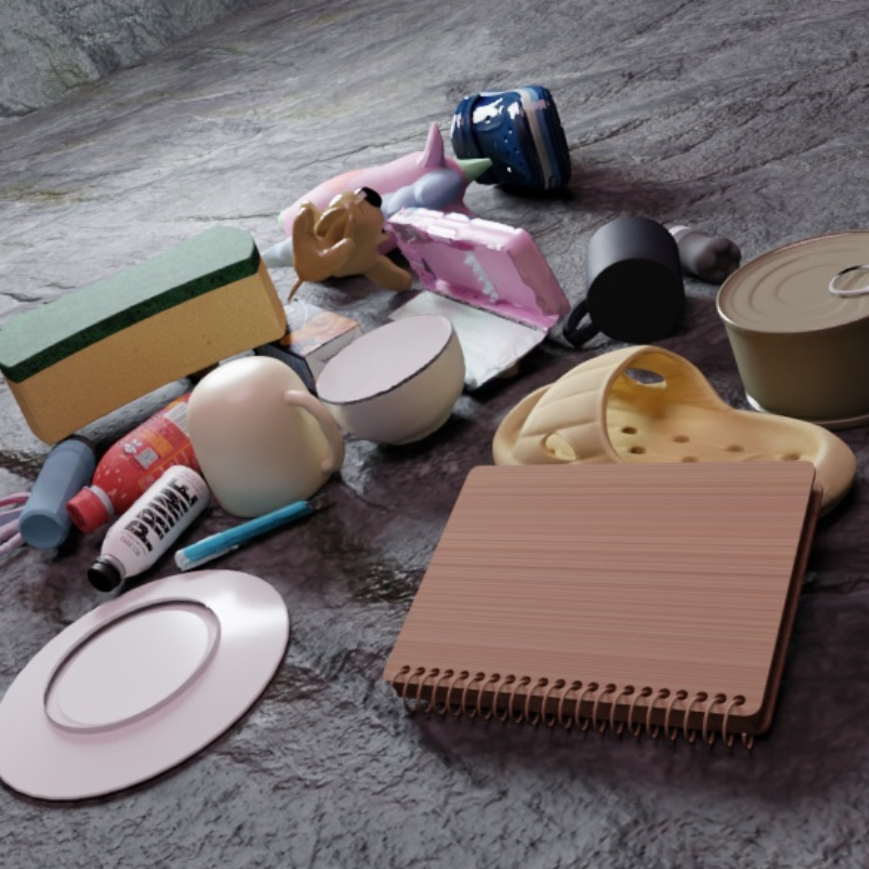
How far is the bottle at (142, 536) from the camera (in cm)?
100.4
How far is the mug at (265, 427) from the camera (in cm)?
101.2
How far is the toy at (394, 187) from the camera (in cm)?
134.8
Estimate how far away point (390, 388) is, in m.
0.989
